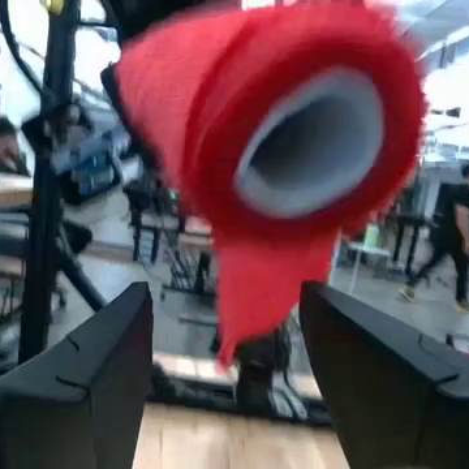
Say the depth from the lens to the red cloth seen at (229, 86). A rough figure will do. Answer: 3in.
